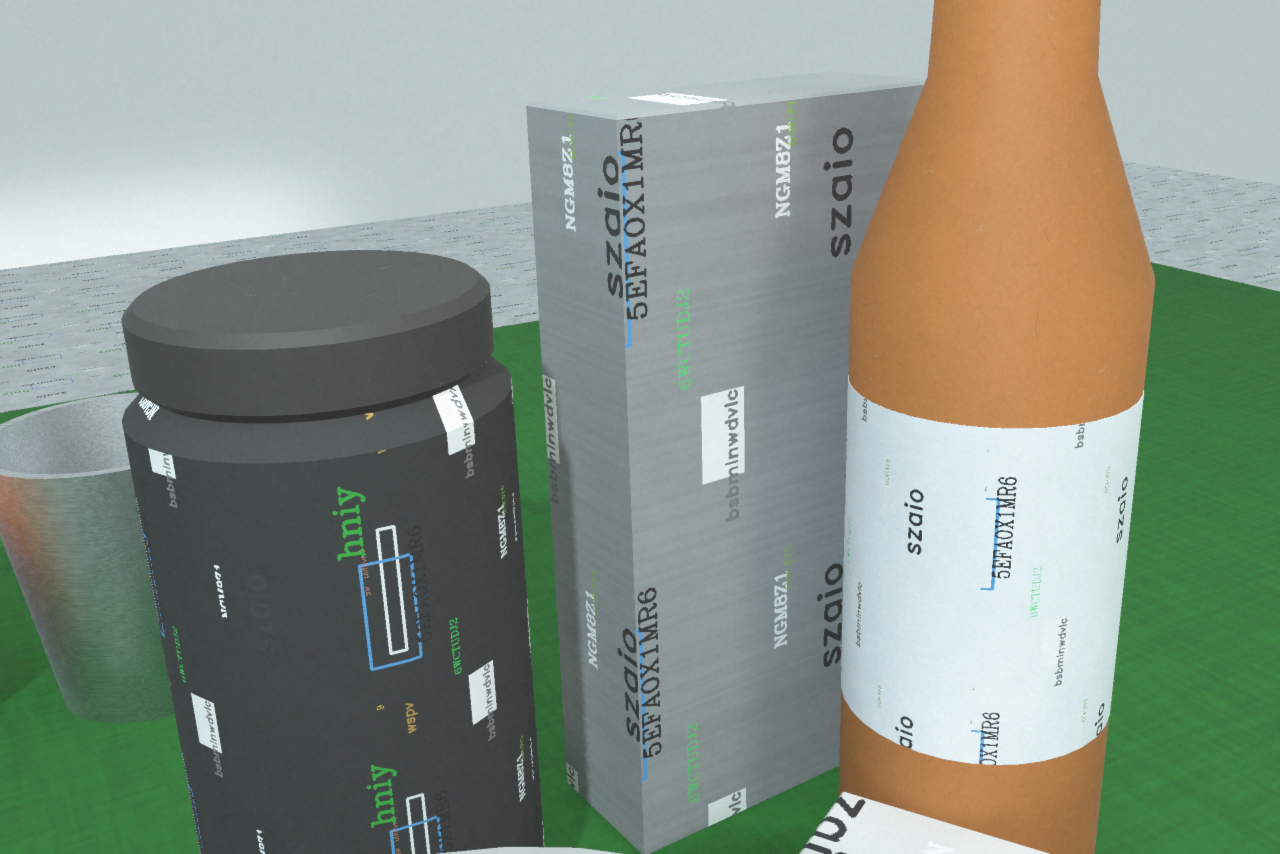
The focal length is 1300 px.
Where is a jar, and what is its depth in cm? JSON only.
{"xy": [337, 553], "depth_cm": 21.3}
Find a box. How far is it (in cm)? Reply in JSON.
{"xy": [702, 428], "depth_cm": 28.3}
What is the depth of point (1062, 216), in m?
0.239
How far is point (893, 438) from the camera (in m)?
0.260
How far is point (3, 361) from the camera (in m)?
3.264
